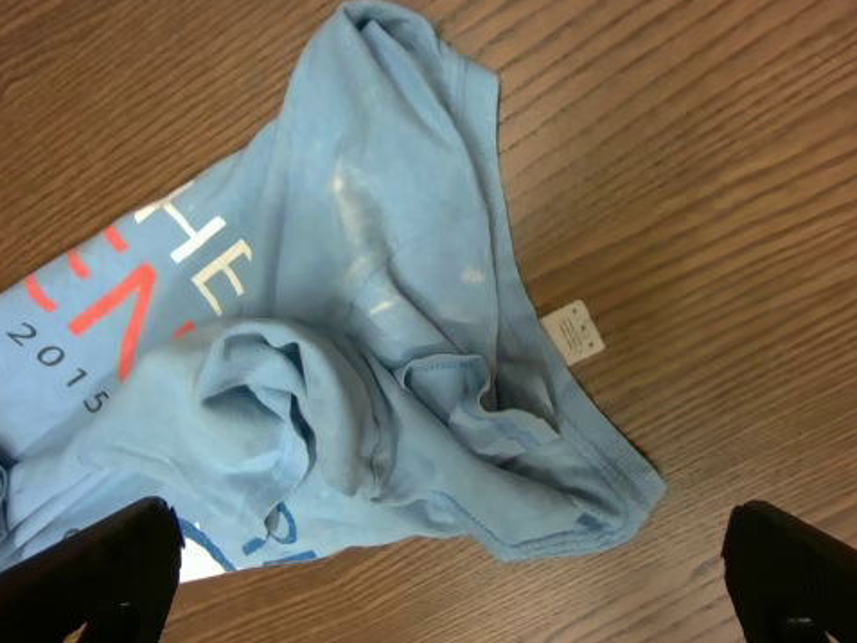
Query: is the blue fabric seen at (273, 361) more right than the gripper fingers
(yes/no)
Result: no
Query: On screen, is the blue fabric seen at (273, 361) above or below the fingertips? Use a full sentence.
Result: The blue fabric seen at (273, 361) appears above the fingertips in the photo.
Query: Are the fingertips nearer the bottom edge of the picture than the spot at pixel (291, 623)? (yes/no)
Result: No.
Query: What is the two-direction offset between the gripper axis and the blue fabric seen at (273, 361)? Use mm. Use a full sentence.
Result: To center the blue fabric seen at (273, 361) on the tool axis, the gripper moves 66 mm to the left and 34 mm down.
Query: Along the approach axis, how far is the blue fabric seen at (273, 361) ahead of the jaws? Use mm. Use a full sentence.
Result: Projected onto the approach axis, the distance from the fingertips to the blue fabric seen at (273, 361) comes to 117 mm.
